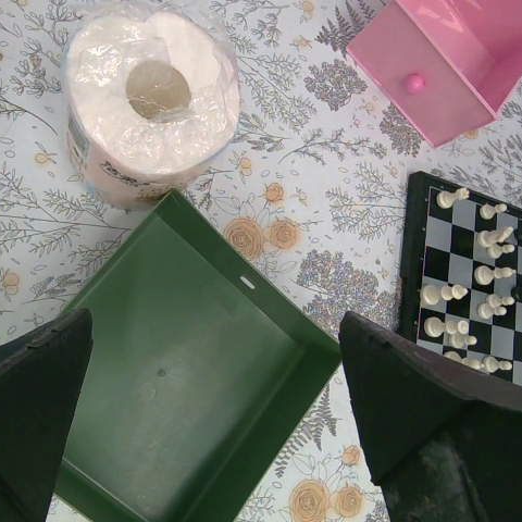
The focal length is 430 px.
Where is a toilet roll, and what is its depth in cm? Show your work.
Pixel: (152, 86)
Edges: (68, 111), (239, 105)
Span in the image = sqrt((239 - 68)^2 + (111 - 105)^2) = 171 px
Physical span ≈ 10.4 cm
Distance = focal length * physical span / span in the image = 430 * 10.4 / 171 = 26.2 cm
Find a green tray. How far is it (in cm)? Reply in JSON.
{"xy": [208, 367], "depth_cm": 35.1}
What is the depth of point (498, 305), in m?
0.430
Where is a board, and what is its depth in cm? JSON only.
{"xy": [442, 252], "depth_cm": 42.9}
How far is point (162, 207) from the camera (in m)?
0.332
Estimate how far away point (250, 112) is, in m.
0.398
